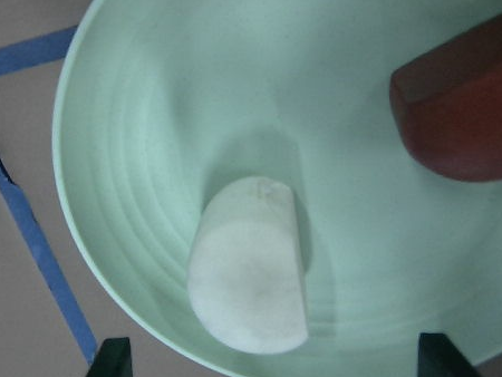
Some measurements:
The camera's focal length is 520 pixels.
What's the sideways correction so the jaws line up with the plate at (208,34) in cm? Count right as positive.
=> -2.1
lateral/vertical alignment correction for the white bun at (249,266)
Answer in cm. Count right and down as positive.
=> -0.7, -2.2
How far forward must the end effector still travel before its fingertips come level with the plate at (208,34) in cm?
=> 3.0
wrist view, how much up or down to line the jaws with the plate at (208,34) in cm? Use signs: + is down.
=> -10.2
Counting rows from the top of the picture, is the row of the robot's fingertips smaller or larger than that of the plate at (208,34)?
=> larger
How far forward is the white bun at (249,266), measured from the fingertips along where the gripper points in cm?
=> 2.1
